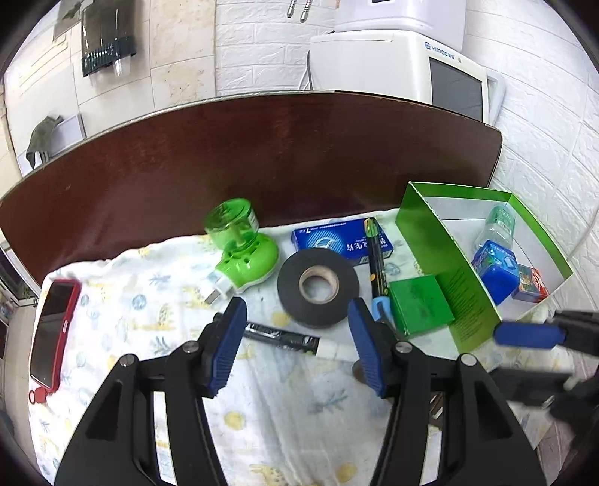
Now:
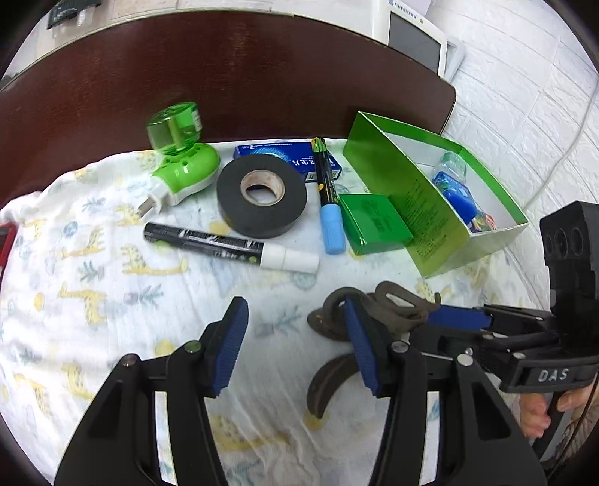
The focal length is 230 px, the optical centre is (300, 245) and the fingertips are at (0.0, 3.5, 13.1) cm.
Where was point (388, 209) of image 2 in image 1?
[433, 292]
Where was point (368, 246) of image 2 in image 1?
[411, 334]
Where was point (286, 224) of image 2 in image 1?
[340, 319]
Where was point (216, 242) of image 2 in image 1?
[278, 337]
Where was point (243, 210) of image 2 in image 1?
[301, 307]
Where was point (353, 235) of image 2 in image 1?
[399, 324]
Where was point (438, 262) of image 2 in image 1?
[476, 343]
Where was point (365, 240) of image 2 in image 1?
[408, 331]
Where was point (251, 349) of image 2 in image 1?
[303, 421]
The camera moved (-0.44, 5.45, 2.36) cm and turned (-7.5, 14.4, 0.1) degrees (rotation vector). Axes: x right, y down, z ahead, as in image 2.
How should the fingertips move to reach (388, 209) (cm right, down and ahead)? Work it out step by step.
Match in image 1: (433, 292)
Lens distortion: too large to triangulate
Depth by eye ≈ 21.2 cm
Right of the camera ≈ 8.6 cm
Down from the camera ≈ -3.5 cm
From the fingertips = (right, down, depth) - fingertips = (8.6, -3.5, 21.2) - (0.0, 3.5, 13.1) = (8.6, -7.0, 8.1) cm
Between the fingers? no
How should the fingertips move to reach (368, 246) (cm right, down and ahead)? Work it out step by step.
Match in image 1: (411, 334)
Lens distortion: too large to triangulate
Depth by eye ≈ 18.4 cm
Right of the camera ≈ 5.6 cm
Down from the camera ≈ 0.1 cm
From the fingertips = (right, down, depth) - fingertips = (5.6, 0.1, 18.4) - (0.0, 3.5, 13.1) = (5.6, -3.4, 5.3) cm
Between the fingers? no
